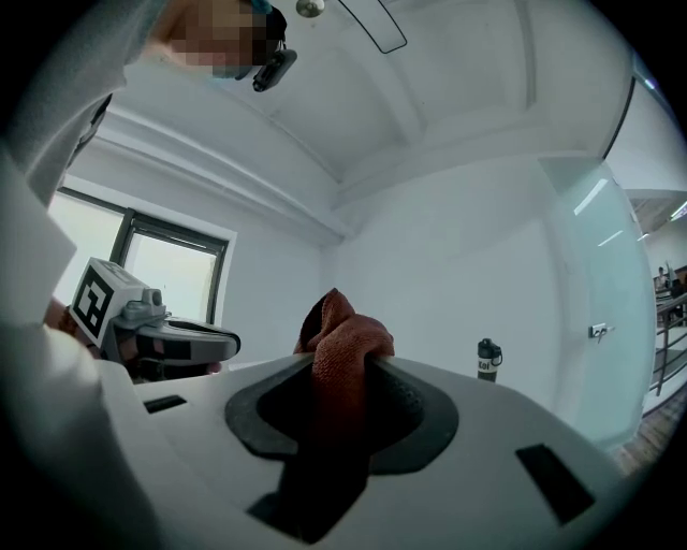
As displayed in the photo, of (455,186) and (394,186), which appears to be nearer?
(455,186)

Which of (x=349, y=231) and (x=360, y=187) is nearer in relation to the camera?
(x=349, y=231)

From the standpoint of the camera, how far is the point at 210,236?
4.108 ft

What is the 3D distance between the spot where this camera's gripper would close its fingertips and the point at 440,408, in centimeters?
7.6

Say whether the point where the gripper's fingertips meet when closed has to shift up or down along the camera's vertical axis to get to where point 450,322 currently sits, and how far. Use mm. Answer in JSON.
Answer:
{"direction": "down", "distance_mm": 302}

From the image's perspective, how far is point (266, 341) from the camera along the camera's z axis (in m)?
1.333

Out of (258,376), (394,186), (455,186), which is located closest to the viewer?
(258,376)

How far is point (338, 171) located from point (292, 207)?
142.8cm

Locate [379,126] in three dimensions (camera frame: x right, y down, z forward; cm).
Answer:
(46.2, -183.9, 159.0)

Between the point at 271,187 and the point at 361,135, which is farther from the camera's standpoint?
the point at 361,135

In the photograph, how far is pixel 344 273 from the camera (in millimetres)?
1737

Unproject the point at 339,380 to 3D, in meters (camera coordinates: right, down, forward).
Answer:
(-0.002, 0.060, 0.081)

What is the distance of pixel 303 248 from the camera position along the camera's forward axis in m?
1.796

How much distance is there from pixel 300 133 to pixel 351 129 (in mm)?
677

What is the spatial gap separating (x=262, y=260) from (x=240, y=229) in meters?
0.341

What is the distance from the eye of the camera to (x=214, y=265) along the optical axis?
4.284 ft

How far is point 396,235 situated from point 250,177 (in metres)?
1.283

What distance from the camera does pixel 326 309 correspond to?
0.120 metres

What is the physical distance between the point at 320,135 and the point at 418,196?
153.4 centimetres

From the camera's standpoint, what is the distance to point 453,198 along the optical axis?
1.156 m

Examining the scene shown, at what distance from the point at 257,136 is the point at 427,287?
2.315 meters

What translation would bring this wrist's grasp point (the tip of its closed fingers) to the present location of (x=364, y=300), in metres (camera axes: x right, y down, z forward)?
(0.214, 0.202, 1.399)

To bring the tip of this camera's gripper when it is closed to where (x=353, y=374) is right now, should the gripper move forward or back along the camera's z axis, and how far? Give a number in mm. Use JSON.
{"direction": "back", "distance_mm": 22}

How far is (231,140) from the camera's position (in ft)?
3.820

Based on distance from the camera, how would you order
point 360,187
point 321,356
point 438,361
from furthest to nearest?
point 360,187 → point 438,361 → point 321,356

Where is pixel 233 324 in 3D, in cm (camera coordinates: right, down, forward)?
(-88.5, 42.1, 114.1)

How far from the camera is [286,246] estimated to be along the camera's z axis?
1629 millimetres
